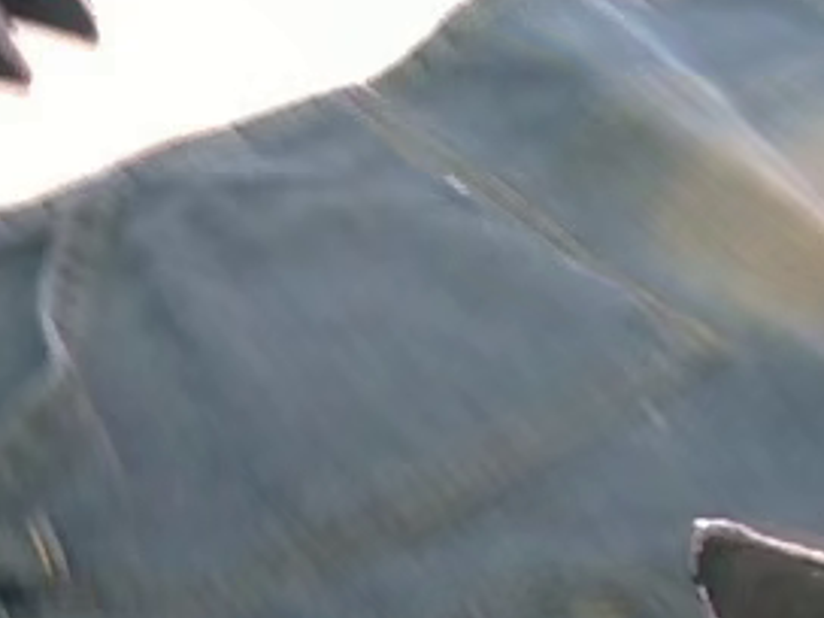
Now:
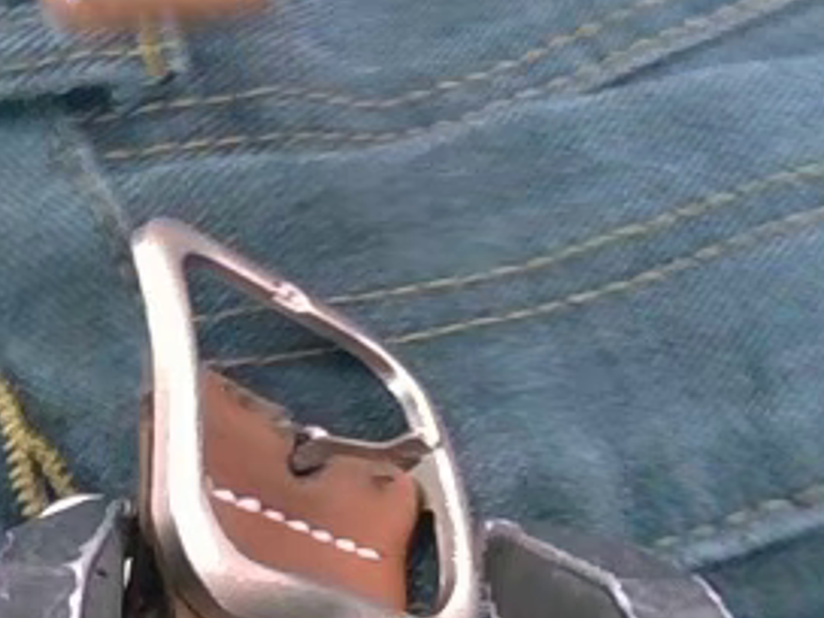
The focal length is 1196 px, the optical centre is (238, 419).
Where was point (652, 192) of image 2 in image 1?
out of view
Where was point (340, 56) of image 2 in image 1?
[149, 559]
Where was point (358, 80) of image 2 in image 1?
[161, 574]
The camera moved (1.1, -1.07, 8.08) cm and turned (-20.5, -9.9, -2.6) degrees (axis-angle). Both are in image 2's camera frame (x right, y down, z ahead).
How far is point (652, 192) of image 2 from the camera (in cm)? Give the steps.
Match in image 1: out of view, so can't triangulate
Depth by eye ≈ 14.0 cm
